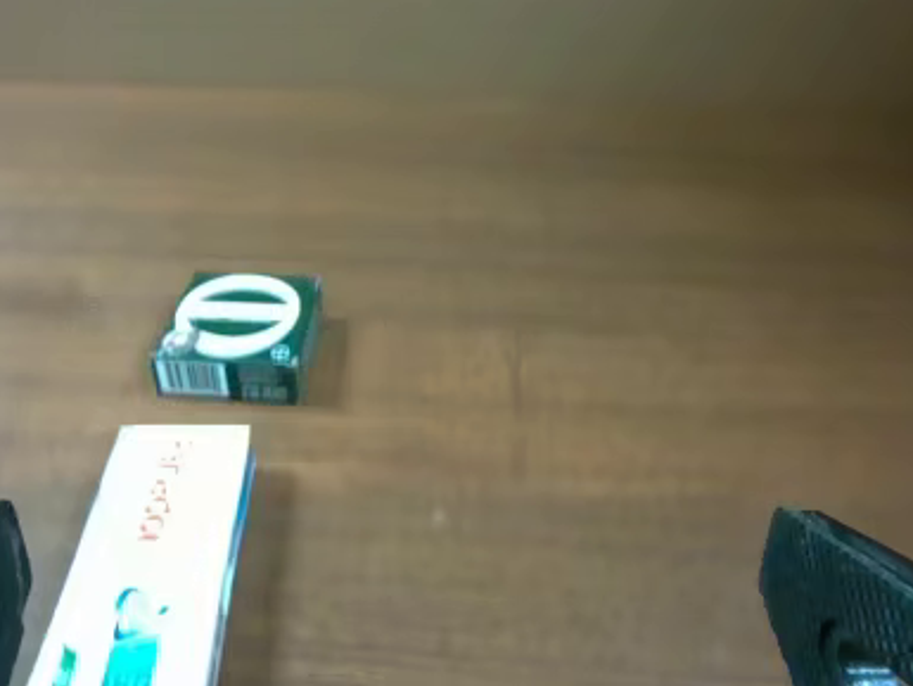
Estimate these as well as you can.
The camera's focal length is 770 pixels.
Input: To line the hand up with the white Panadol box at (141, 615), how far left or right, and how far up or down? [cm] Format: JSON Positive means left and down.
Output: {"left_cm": 8.3, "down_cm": 12.2}
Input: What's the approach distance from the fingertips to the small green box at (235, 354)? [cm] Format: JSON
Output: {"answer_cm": 20.9}
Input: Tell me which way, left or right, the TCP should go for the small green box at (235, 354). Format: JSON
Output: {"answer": "left"}
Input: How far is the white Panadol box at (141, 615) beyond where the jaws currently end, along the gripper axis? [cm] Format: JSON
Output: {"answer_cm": 9.3}
